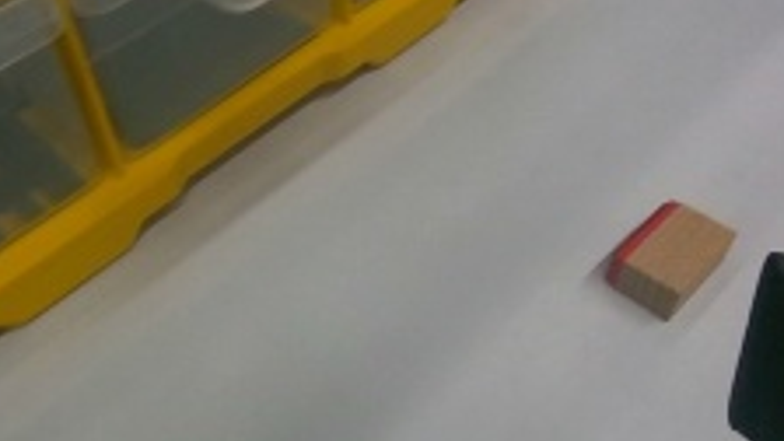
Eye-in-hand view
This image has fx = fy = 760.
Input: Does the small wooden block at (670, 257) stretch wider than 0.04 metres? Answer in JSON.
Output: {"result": false}
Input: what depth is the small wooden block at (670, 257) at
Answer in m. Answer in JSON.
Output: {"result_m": 0.244}
